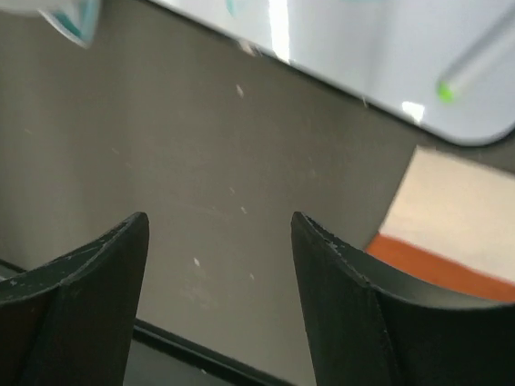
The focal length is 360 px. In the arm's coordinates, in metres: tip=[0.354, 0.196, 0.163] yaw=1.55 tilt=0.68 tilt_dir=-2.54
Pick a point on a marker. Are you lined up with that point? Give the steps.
Marker: pixel (499, 40)
Where the gripper would land if it went straight down: (302, 141)
Error right in the image ≈ 0.099 m
Error up in the image ≈ 0.073 m
Image right, in the arm's axes = (cos(yaw), sin(yaw)) = (cos(1.55), sin(1.55)) = (0.021, 1.000)
Image up, in the arm's axes = (-sin(yaw), cos(yaw)) = (-1.000, 0.021)
Move = error right × image right + error up × image up = 0.099 × (0.021, 1.000) + 0.073 × (-1.000, 0.021) = (-0.071, 0.101) m
Goal = tip + move = (0.354, 0.196) + (-0.071, 0.101) = (0.283, 0.297) m
Distance to move = √((-0.071)² + 0.101²) = 0.123 m
Lined up (within 0.02 m)? 0.123 ≥ 0.02, so no
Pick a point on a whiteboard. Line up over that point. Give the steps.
Whiteboard: pixel (375, 22)
Where the gripper would land if it went straight down: (302, 141)
Error right in the image ≈ 0.045 m
Error up in the image ≈ 0.081 m
Image right, in the arm's axes = (cos(yaw), sin(yaw)) = (cos(1.55), sin(1.55)) = (0.021, 1.000)
Image up, in the arm's axes = (-sin(yaw), cos(yaw)) = (-1.000, 0.021)
Move = error right × image right + error up × image up = 0.045 × (0.021, 1.000) + 0.081 × (-1.000, 0.021) = (-0.080, 0.047) m
Goal = tip + move = (0.354, 0.196) + (-0.080, 0.047) = (0.274, 0.243) m
Distance to move = √((-0.080)² + 0.047²) = 0.093 m
Lined up to begin with (within 0.02 m)? 0.093 ≥ 0.02, so no
